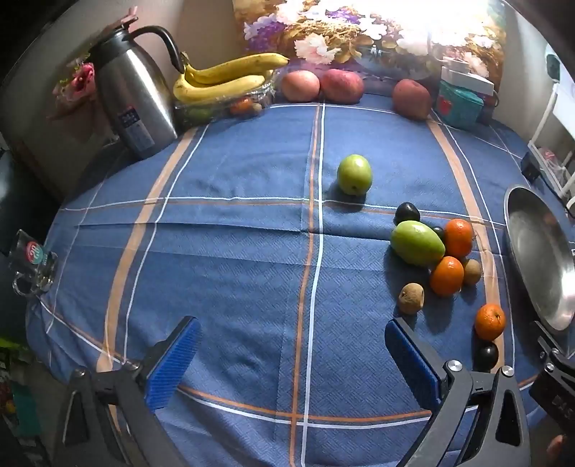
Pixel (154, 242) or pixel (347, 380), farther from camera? pixel (154, 242)
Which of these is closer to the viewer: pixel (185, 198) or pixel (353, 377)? pixel (353, 377)
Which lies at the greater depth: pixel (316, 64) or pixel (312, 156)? pixel (316, 64)
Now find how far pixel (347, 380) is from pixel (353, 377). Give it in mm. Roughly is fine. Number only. 6
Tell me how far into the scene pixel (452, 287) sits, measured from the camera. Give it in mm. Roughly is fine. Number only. 156
